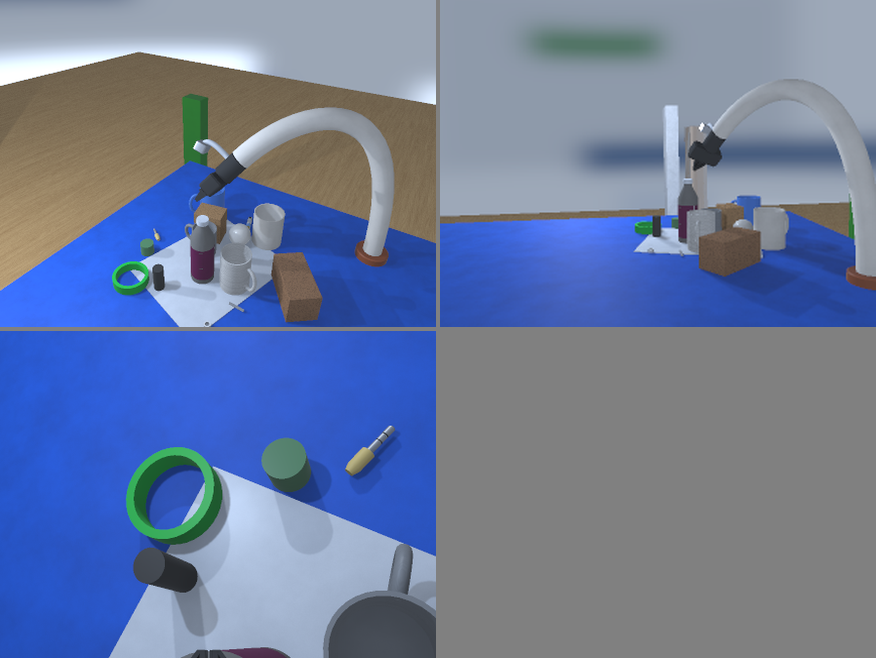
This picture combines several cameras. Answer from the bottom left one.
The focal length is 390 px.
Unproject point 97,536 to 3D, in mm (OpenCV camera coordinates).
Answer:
(-129, 45, 413)

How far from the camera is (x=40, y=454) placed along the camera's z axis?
485 mm

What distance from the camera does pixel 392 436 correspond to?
1.120 feet

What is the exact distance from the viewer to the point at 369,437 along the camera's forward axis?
34.8 cm

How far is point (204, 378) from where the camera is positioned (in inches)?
17.15

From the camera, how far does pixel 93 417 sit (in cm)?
47.4

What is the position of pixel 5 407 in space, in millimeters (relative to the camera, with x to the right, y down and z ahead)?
(-299, -122, 540)

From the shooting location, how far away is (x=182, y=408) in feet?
1.416

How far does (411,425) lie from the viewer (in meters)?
0.339

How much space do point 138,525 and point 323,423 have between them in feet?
0.661

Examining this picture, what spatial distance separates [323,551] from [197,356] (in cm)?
26.7

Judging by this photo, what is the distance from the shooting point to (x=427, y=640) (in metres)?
0.278

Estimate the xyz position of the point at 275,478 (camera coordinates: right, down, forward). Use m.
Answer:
(0.049, -0.014, 0.329)

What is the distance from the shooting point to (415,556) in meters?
0.302

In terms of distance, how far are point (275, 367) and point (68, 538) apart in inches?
11.42
